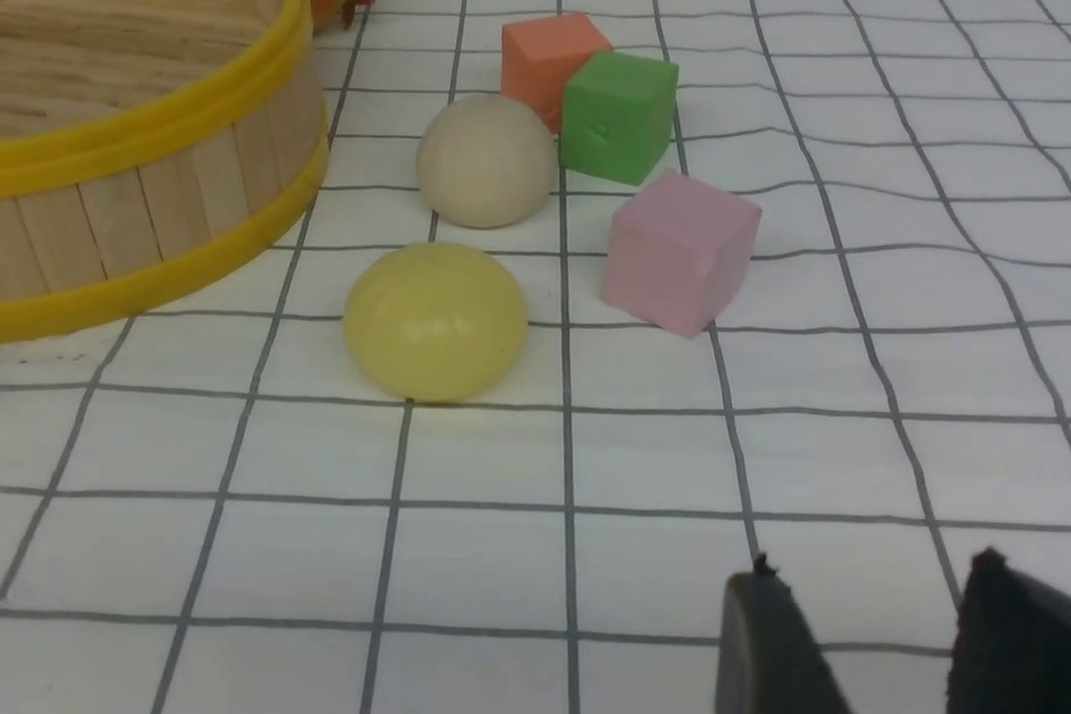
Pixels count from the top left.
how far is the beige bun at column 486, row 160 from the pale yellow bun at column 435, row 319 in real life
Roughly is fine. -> 9 centimetres
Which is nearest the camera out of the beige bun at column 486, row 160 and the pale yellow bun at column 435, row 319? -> the pale yellow bun
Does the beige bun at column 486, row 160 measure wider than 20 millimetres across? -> yes
